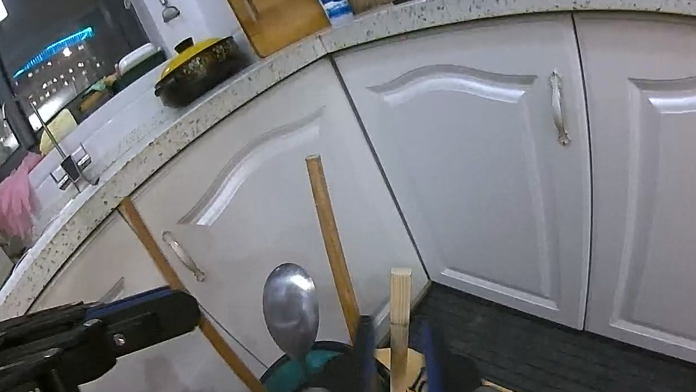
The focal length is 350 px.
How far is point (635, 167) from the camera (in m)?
0.395
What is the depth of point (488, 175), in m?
0.591
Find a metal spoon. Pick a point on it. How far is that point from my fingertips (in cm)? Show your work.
Where the fingertips would meet: pixel (395, 335), depth ≈ 12.9 cm
Metal spoon: pixel (289, 295), depth ≈ 17.8 cm
Ahead = object depth − fingertip depth = 17.8 − 12.9 = 4.9 cm
Right of the fingertips ≈ -5.5 cm
Down from the fingertips ≈ -0.6 cm
Straight-line distance = √(ahead² + right² + down²) = √(4.9² + (-5.5)² + (-0.6)²) = 7.4 cm
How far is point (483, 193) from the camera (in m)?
0.632
